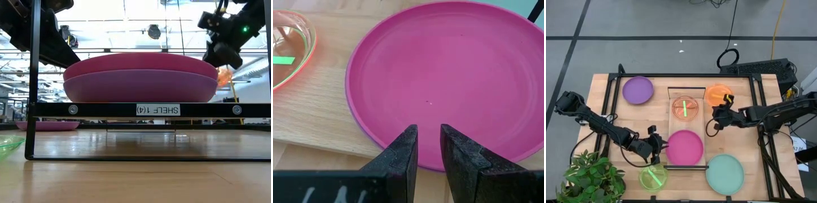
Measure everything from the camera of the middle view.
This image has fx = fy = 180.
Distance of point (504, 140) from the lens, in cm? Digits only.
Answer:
15
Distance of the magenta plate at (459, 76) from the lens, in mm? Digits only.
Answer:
192
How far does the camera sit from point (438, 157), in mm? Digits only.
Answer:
142
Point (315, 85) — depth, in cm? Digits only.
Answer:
21
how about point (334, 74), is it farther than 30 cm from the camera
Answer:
Nope.
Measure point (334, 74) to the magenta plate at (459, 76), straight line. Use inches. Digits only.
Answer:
6
